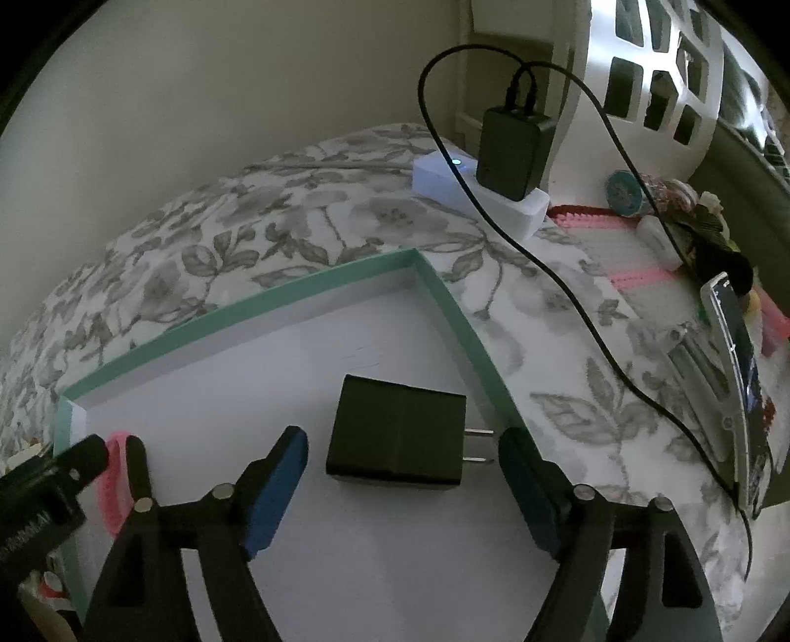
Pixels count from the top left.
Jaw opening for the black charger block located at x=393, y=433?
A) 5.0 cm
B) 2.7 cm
A)
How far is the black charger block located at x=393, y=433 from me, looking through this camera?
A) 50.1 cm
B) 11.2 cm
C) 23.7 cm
B)
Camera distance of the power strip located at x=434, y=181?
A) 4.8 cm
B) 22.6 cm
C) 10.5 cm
B)
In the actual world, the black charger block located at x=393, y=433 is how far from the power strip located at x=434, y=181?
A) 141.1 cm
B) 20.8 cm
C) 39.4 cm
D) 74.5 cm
B)
